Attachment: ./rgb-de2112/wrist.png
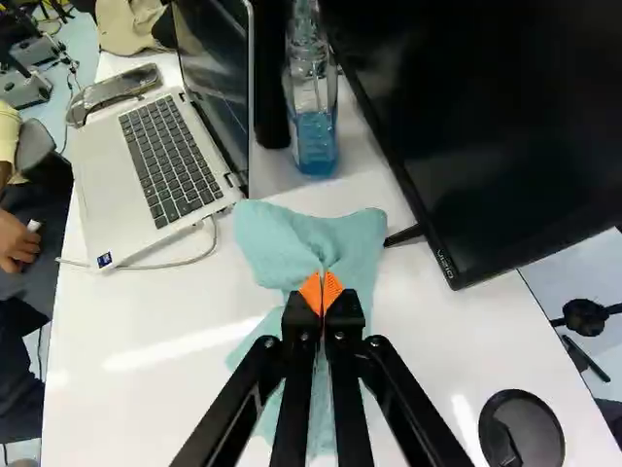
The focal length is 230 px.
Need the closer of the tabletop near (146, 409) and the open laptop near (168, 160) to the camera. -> The tabletop.
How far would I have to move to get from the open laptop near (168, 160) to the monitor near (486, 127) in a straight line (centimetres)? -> 43 cm.
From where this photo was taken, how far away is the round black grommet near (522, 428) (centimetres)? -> 23 cm.
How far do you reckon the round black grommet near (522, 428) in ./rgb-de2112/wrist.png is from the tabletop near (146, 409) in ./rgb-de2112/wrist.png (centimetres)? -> 40 cm.
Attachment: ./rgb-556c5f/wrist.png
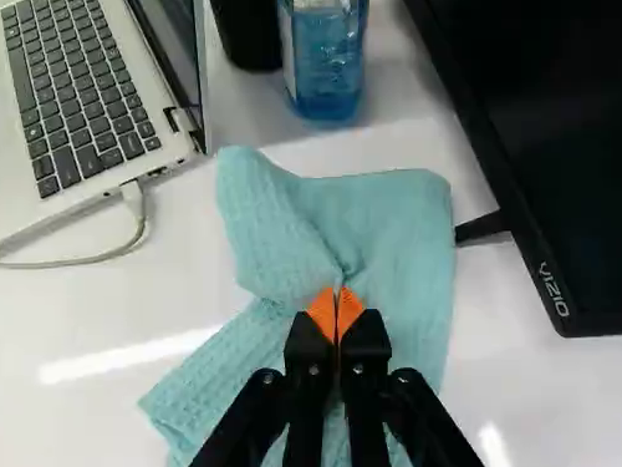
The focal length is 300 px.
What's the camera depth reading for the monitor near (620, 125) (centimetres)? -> 11 cm.
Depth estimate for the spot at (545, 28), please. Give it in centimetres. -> 14 cm.
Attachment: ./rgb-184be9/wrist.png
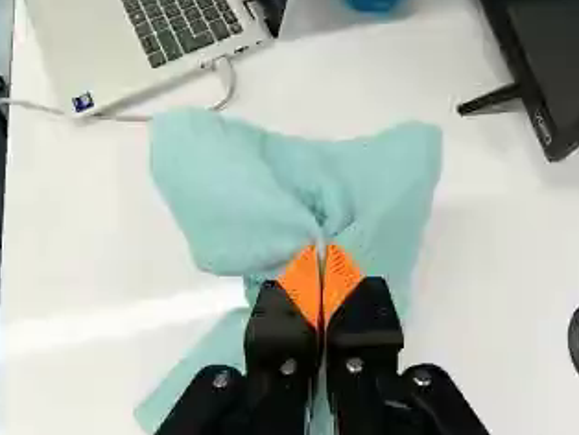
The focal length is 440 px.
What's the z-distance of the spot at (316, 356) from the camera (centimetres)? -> 13 cm.
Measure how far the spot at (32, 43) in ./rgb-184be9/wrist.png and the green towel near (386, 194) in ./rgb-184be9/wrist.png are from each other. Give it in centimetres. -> 46 cm.
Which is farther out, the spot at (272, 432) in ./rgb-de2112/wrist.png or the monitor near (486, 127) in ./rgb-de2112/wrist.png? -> The spot at (272, 432) in ./rgb-de2112/wrist.png.
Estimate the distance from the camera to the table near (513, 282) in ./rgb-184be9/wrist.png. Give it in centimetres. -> 37 cm.
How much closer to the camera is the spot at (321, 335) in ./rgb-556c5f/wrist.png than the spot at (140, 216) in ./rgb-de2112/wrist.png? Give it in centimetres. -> 20 cm.
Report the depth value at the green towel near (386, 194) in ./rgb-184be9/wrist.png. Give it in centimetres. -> 21 cm.
